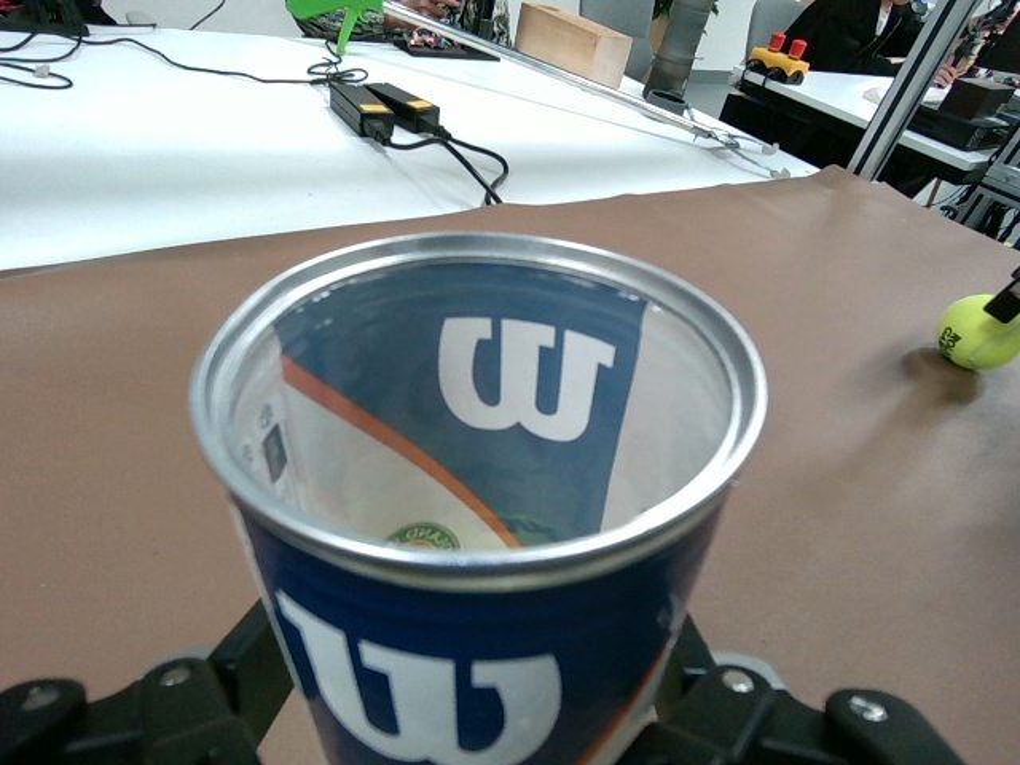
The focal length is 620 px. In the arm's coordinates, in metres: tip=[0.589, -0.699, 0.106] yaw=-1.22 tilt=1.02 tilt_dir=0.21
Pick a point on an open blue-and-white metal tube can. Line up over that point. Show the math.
Open blue-and-white metal tube can: at (477, 526)
Where the gripper would land: (476, 622)
Offset right in the image ≈ -0.005 m
Offset up in the image ≈ 0.007 m
Image right, in the arm's axes = (cos(yaw), sin(yaw)) = (cos(-1.22), sin(-1.22)) = (0.344, -0.939)
Image up, in the arm's axes = (-sin(yaw), cos(yaw)) = (0.939, 0.344)
Move = offset right * image right + offset up * image up = -0.005 * (0.344, -0.939) + 0.007 * (0.939, 0.344) = (0.005, 0.007) m
Goal = tip + move = (0.589, -0.699) + (0.005, 0.007) = (0.594, -0.692) m
Length of the move = sqrt(0.005^2 + 0.007^2) = 0.009 m
Lined up to begin with (within 0.02 m)? 0.009 < 0.02, so yes
